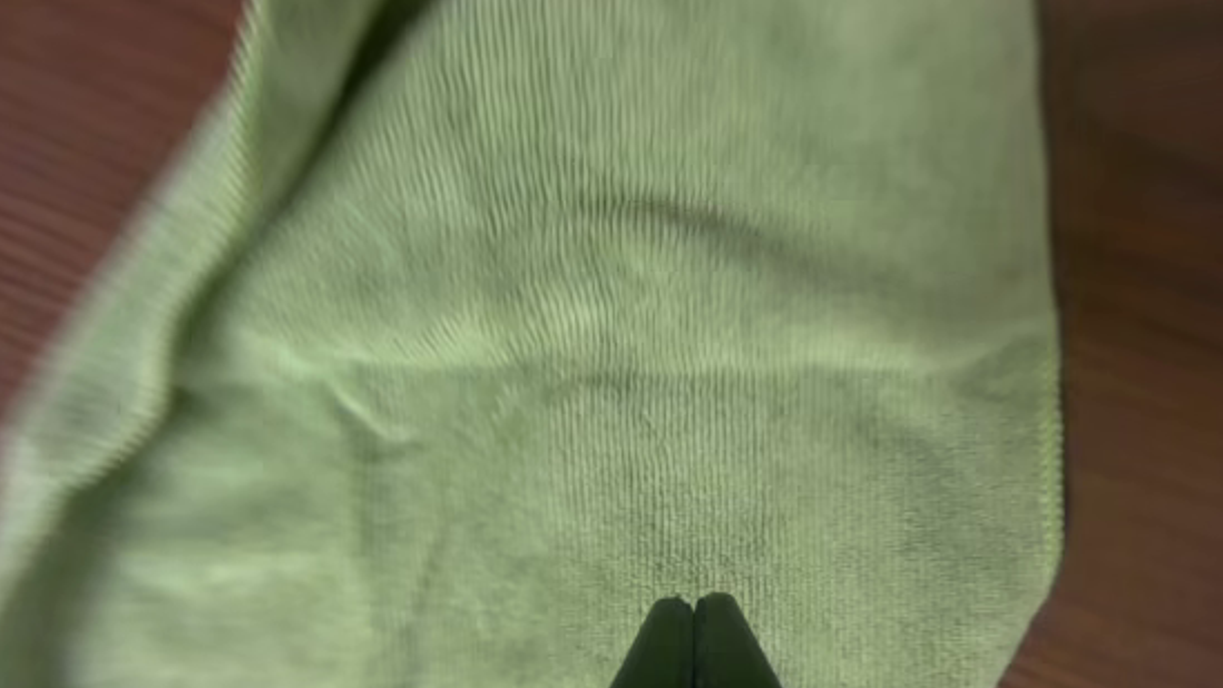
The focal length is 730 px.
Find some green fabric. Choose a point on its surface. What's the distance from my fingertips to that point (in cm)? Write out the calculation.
Where the fingertips would meet: pixel (682, 649), depth ≈ 9.5 cm
Green fabric: pixel (560, 341), depth ≈ 17.9 cm
Ahead = object depth - fingertip depth = 17.9 - 9.5 = 8.4 cm
Right of the fingertips ≈ -3.0 cm
Down from the fingertips ≈ -4.5 cm
Straight-line distance = √(ahead² + right² + down²) = √(8.4² + (-3.0)² + (-4.5)²) = 10.0 cm
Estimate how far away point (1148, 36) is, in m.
0.157
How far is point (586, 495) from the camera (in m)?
0.182
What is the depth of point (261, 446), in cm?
19.1
